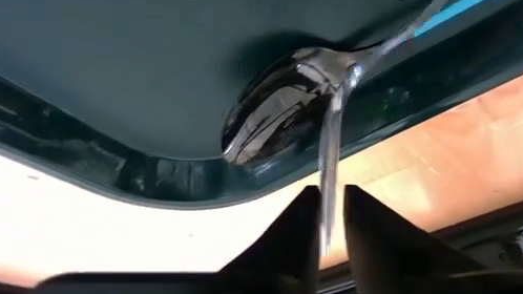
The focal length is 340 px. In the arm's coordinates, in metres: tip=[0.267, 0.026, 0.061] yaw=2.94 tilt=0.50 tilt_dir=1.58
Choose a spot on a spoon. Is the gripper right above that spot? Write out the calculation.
Spoon: at (298, 91)
Spot straight below the gripper: (306, 86)
Gap right in the image ≈ -0.004 m
Gap up in the image ≈ -0.003 m
Image right, in the arm's axes = (cos(yaw), sin(yaw)) = (cos(2.94), sin(2.94)) = (-0.980, 0.200)
Image up, in the arm's axes = (-sin(yaw), cos(yaw)) = (-0.200, -0.980)
Move = gap right · image right + gap up · image up = -0.004 · (-0.980, 0.200) + (-0.003) · (-0.200, -0.980) = (0.005, 0.002) m
Target = tip + move = (0.267, 0.026) + (0.005, 0.002) = (0.272, 0.028) m
Length of the move = √(0.005² + 0.002²) = 0.005 m
Lined up (within 0.02 m)? 0.005 < 0.02, so yes
